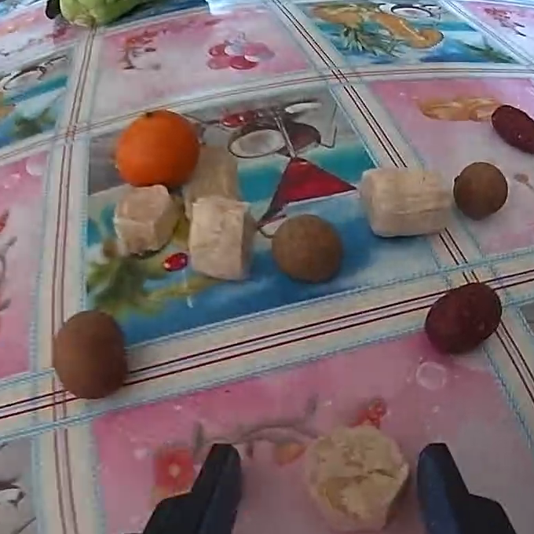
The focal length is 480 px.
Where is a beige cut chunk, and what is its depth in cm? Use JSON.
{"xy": [355, 469], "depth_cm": 11.2}
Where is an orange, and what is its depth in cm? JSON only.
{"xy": [159, 151], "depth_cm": 16.4}
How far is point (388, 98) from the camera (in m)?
0.23
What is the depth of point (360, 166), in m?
0.20
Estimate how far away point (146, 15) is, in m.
0.29
